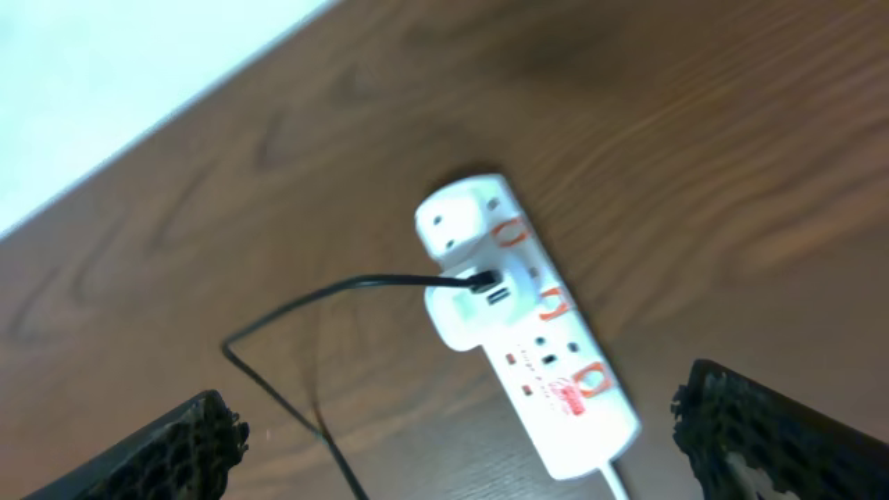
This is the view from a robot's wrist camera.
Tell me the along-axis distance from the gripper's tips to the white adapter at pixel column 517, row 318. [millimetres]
162 millimetres
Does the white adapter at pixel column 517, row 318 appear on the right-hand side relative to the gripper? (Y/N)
Y
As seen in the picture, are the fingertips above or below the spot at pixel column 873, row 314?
below
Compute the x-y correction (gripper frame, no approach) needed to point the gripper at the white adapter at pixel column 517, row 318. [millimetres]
right 46 millimetres and down 83 millimetres
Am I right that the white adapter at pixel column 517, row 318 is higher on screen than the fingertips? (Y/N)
Y
